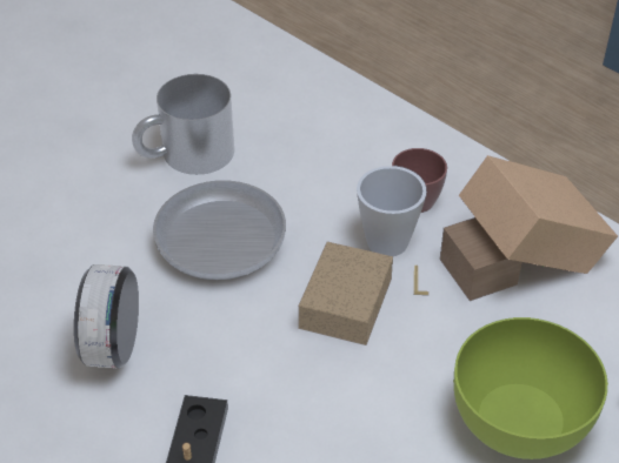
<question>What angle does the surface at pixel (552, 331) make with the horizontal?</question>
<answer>87 degrees</answer>
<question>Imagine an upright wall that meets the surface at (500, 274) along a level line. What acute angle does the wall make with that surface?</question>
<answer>0 degrees</answer>
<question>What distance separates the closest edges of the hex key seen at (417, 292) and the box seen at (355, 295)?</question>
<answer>20 millimeters</answer>
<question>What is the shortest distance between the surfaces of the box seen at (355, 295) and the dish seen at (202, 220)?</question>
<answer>41 millimeters</answer>
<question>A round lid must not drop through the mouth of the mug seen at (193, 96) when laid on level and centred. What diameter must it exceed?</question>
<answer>70 millimeters</answer>
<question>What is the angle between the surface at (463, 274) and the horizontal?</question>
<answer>90 degrees</answer>
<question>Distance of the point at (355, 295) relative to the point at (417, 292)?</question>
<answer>70 millimeters</answer>
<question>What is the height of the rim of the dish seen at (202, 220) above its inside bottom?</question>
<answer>17 millimeters</answer>
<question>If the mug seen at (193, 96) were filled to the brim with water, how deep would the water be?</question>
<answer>67 millimeters</answer>
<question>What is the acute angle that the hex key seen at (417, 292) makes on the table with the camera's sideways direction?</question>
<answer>86 degrees</answer>
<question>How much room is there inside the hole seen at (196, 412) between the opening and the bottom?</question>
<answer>7 millimeters</answer>
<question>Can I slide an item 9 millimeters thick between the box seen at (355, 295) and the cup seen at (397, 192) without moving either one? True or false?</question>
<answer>True</answer>
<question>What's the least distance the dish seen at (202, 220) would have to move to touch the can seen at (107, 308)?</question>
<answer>51 millimeters</answer>
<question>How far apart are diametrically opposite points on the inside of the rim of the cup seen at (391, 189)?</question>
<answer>56 millimeters</answer>
